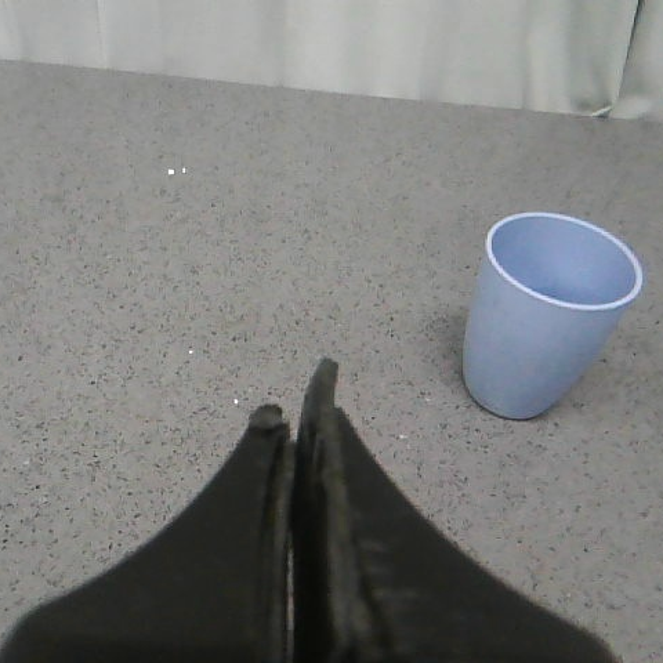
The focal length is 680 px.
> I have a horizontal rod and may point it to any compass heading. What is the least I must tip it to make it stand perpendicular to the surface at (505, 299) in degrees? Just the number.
4
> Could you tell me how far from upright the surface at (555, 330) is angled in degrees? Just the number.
4
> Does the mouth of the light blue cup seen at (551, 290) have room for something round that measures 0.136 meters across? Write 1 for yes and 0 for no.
0
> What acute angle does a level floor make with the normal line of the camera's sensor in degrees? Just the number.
45
